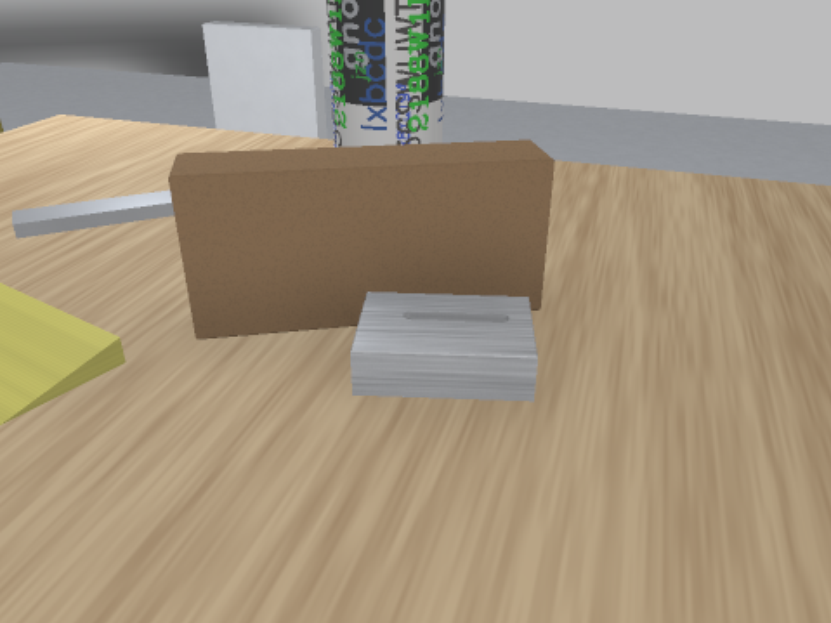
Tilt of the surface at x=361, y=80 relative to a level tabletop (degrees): 90
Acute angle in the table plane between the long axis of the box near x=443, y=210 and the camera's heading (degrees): 80
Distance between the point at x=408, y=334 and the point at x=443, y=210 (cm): 5.6
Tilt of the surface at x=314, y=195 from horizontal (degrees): 90
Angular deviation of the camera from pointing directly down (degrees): 62
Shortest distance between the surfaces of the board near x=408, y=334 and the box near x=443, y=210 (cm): 0.5
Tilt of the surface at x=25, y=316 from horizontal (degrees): 13
